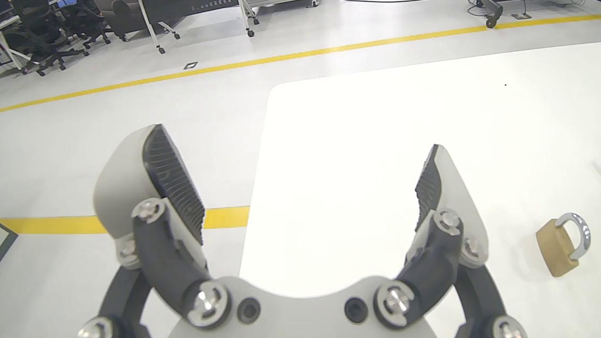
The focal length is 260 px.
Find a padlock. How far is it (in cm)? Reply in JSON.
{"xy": [563, 246], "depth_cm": 21.1}
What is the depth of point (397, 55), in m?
1.89
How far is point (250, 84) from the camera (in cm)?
193.3
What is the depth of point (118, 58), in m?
2.83
